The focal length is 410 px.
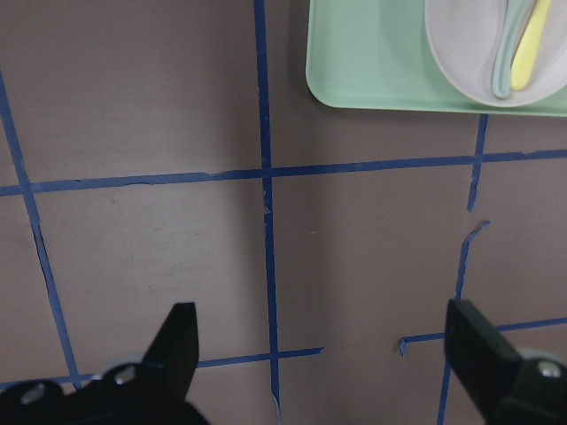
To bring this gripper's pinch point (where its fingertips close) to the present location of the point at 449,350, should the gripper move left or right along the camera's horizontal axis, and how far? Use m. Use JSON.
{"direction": "right", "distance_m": 0.043}

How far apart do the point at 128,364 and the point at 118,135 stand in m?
0.349

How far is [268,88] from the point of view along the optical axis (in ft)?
1.354

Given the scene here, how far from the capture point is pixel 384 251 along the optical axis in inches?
19.52

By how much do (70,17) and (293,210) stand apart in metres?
0.279

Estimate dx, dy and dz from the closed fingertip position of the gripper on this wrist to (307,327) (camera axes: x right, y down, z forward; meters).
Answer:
(0.010, 0.106, 0.357)

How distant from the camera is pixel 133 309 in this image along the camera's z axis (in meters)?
0.472

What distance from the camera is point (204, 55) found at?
394mm

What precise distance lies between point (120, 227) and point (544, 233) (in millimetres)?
507

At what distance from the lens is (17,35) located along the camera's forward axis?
36.6cm

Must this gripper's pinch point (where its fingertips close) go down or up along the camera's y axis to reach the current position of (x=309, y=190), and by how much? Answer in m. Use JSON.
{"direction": "up", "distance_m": 0.061}

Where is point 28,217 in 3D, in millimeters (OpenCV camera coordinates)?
(-267, 6, 421)

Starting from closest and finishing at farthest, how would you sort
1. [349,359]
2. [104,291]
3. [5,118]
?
[5,118]
[104,291]
[349,359]

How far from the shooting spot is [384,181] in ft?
1.527

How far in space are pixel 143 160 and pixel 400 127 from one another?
271 millimetres

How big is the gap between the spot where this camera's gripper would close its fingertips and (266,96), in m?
0.301

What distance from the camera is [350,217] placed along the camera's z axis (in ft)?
1.557

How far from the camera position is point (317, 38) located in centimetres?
40.2

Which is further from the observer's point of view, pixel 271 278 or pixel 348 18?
pixel 271 278

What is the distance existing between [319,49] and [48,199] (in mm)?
311

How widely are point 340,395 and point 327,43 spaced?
0.444 metres

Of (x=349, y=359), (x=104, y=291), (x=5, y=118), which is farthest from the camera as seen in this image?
(x=349, y=359)

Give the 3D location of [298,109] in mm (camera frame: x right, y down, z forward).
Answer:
(8, -104, 425)

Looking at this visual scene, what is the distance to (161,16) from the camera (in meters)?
0.378

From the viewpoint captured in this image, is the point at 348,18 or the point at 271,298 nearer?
the point at 348,18

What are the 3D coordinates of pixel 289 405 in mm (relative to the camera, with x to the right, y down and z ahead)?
(-2, 260, 554)

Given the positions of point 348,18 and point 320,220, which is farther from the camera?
point 320,220
